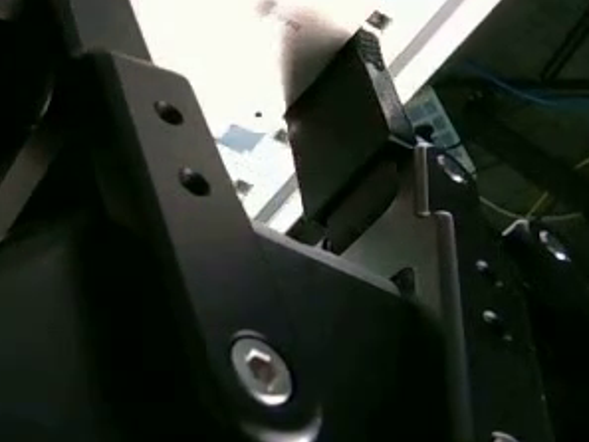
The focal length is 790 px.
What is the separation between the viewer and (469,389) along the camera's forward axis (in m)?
0.087

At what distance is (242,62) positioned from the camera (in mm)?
151

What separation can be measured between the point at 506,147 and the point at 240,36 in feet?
4.607

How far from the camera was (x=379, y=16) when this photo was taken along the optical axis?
0.381 meters

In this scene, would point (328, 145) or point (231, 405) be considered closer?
point (231, 405)

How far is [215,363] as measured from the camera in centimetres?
6.7

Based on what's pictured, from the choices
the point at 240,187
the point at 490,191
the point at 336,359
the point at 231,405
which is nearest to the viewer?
the point at 231,405

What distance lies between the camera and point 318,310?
93mm

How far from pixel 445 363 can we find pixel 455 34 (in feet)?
1.060

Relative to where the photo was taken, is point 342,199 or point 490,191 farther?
point 490,191

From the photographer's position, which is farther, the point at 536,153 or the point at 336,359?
the point at 536,153

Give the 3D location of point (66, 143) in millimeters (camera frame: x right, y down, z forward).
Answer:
(-27, -9, 91)

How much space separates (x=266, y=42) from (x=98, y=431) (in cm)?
9.8

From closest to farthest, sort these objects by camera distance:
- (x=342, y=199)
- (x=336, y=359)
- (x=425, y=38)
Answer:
1. (x=336, y=359)
2. (x=342, y=199)
3. (x=425, y=38)

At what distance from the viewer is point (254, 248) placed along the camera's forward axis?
8.2 cm

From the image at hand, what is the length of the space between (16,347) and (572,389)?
8.4 cm

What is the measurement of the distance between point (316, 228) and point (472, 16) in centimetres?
27.2

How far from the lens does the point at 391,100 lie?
0.145 metres

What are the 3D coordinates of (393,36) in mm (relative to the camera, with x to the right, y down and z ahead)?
(48, -90, 389)

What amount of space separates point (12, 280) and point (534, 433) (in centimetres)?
5.6

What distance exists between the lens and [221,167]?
88 millimetres

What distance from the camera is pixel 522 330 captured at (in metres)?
0.103

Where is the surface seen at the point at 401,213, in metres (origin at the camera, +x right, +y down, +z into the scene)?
(0.016, -0.001, 0.124)
